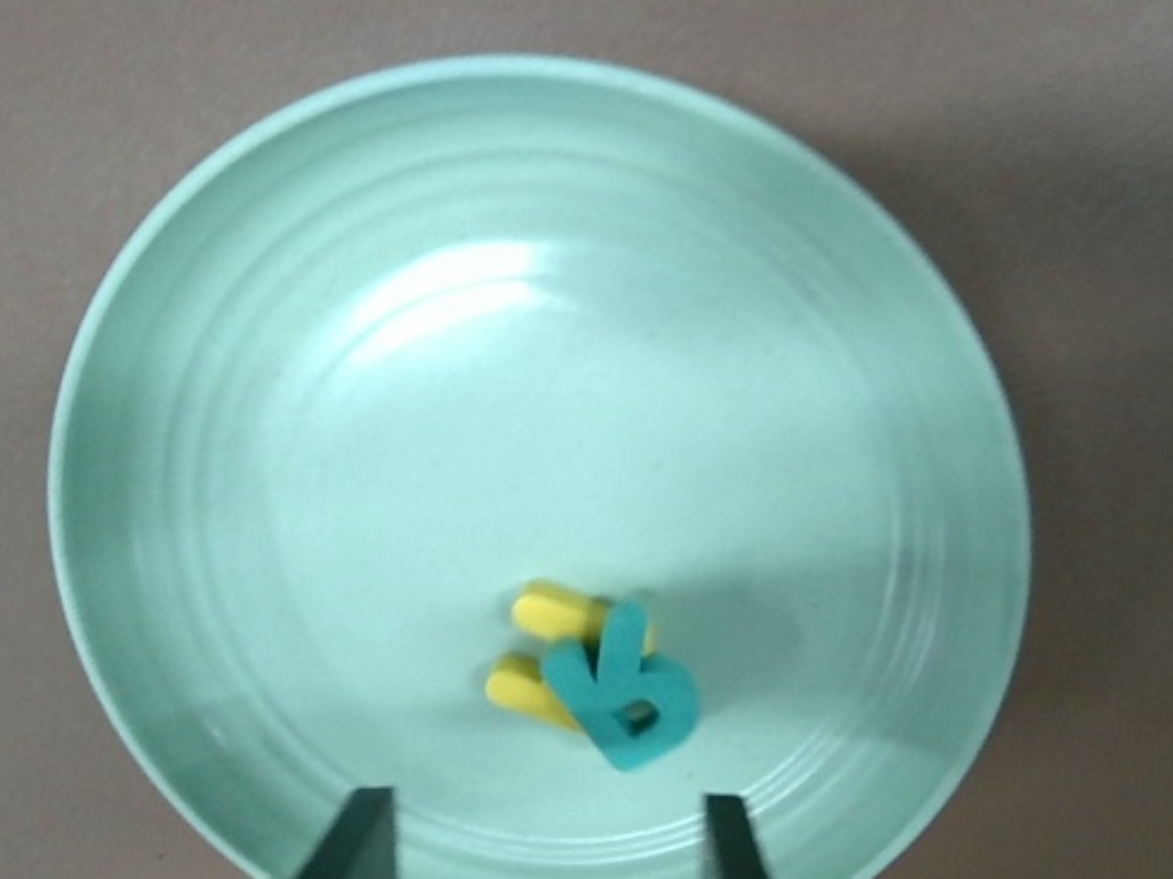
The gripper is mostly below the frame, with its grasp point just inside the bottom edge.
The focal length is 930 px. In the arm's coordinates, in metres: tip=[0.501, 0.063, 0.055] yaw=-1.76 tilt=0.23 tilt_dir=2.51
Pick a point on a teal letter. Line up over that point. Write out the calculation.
Teal letter: pixel (624, 693)
Going straight down, the gripper lands at: (578, 734)
Offset right in the picture ≈ 0.010 m
Offset up in the picture ≈ 0.009 m
Picture right, in the arm's axes = (cos(yaw), sin(yaw)) = (cos(-1.76), sin(-1.76)) = (-0.188, -0.982)
Picture up, in the arm's axes = (-sin(yaw), cos(yaw)) = (0.982, -0.188)
Move = offset right × picture right + offset up × picture up = 0.010 × (-0.188, -0.982) + 0.009 × (0.982, -0.188) = (0.007, -0.012) m
Goal = tip + move = (0.501, 0.063) + (0.007, -0.012) = (0.508, 0.051) m
Length of the move = √(0.007² + (-0.012)²) = 0.014 m
Lined up before the move (within 0.02 m)? 0.014 < 0.02, so yes
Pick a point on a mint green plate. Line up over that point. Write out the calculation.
Mint green plate: pixel (192, 242)
Going straight down, the gripper lands at: (578, 734)
Offset right in the picture ≈ -0.071 m
Offset up in the picture ≈ 0.108 m
Picture right, in the arm's axes = (cos(yaw), sin(yaw)) = (cos(-1.76), sin(-1.76)) = (-0.188, -0.982)
Picture up, in the arm's axes = (-sin(yaw), cos(yaw)) = (0.982, -0.188)
Move = offset right × picture right + offset up × picture up = -0.071 × (-0.188, -0.982) + 0.108 × (0.982, -0.188) = (0.119, 0.049) m
Goal = tip + move = (0.501, 0.063) + (0.119, 0.049) = (0.620, 0.112) m
Length of the move = √(0.119² + 0.049²) = 0.129 m
Lined up before the move (within 0.02 m)? 0.129 ≥ 0.02, so no
